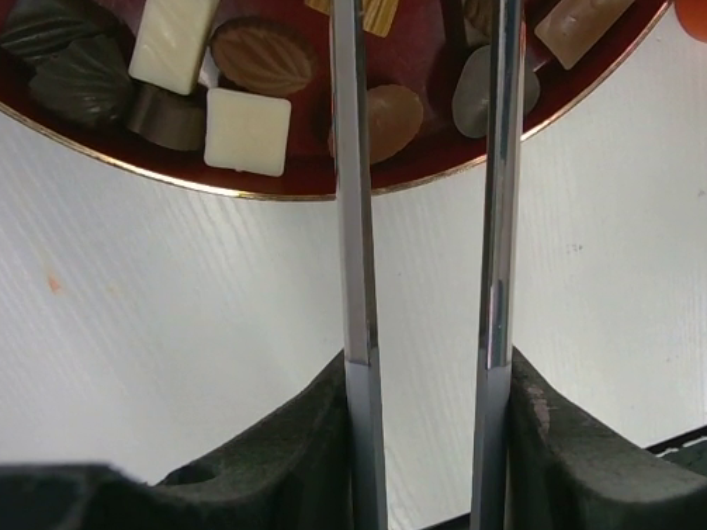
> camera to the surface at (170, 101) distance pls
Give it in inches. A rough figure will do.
8 inches
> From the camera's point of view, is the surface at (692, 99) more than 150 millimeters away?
yes
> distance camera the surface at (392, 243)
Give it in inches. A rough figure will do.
10 inches
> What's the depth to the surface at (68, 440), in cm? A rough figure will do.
29 centimeters
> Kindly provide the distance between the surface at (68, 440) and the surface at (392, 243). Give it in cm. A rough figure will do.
17 centimeters
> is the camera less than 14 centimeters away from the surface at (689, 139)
no
